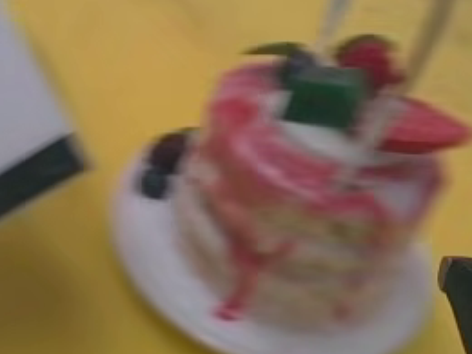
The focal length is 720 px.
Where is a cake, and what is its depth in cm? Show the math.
Pixel: (293, 233)
Opposite edges: (235, 318), (378, 44)
Size in the image = sqrt((378 - 235)^2 + (318 - 44)^2) = 309 px
True size ≈ 9.7 cm
Distance = focal length * true size / size in the image = 720 * 9.7 / 309 = 22.6 cm
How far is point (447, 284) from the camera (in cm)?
10.2
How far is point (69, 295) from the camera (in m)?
0.24
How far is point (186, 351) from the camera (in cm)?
23.6
